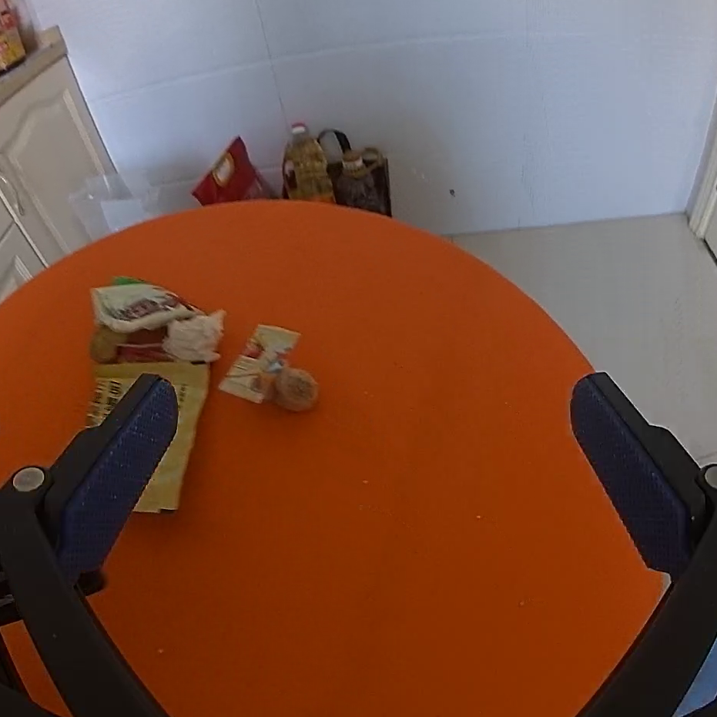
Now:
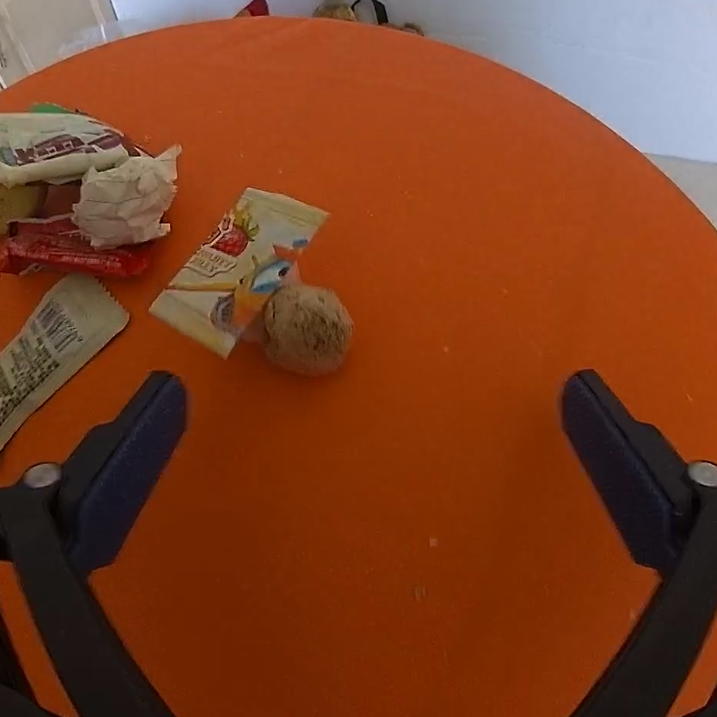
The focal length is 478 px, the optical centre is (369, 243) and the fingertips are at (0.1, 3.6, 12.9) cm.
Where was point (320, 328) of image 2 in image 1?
[301, 385]
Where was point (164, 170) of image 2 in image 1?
[216, 324]
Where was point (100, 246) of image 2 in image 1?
[181, 362]
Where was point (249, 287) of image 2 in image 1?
[266, 372]
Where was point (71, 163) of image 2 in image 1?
[158, 318]
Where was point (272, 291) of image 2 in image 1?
[277, 372]
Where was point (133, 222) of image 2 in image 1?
[201, 352]
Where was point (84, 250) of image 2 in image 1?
[170, 363]
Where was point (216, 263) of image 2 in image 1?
[248, 363]
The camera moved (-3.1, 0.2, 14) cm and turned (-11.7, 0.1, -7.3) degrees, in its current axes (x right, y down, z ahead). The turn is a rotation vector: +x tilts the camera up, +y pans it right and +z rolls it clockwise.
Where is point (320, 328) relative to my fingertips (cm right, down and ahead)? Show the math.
In image 1: (301, 385)
Lens distortion: too large to triangulate
Estimated depth ≈ 10.6 cm
Right of the camera = (x − centre x) × depth / focal length = (320 − 369) × 10.6 / 478 = -1.1 cm
Down from the camera = (y − centre y) × depth / focal length = (328 − 243) × 10.6 / 478 = 1.9 cm
Offset = (right, down, depth) − fingertips = (-1.1, 1.9, 10.6) − (0.1, 3.6, 12.9) = (-1.2, -1.7, -2.3) cm
Between the fingers? no
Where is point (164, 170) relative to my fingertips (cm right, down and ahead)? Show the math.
In image 1: (216, 324)
Lens distortion: noticeable, but triangulation still works here
Without the rotation = (216, 324) rotated by (11.7, -0.1, 7.3) degrees = (214, 206)
Disparity in x = 214 − 164 = 50 px
Pixels from centre = 214 − 369 = -155 px
Depth = (focal length × move right − pixels from centre × move ahead) / disparity = (478 × (-3.1) − (-155) × 14) / 50 = (-1481.8 − (-2170)) / 50 = 688.2 / 50 = 13.8 cm
Right of the camera ≈ -6.4 cm
Down from the camera ≈ -2.3 cm
Offset = (right, down, depth) − fingertips = (-6.4, -2.3, 13.8) − (0.1, 3.6, 12.9) = (-6.5, -5.9, 0.9) cm
Between the fingers? no
